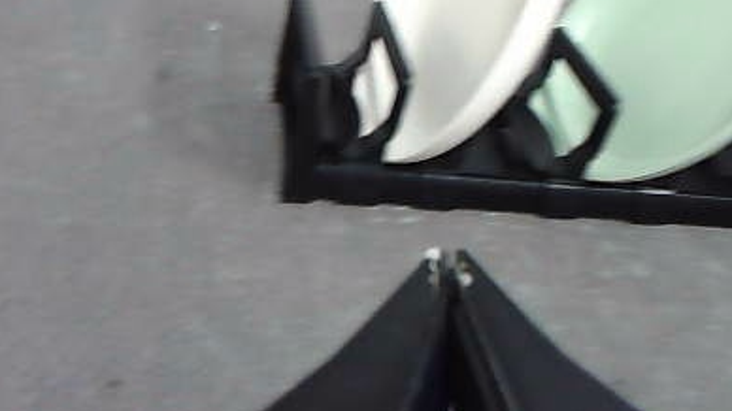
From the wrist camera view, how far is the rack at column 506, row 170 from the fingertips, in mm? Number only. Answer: 375
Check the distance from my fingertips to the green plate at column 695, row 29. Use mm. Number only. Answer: 441
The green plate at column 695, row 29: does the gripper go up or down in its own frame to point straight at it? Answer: down
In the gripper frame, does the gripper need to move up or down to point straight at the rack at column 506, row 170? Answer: down
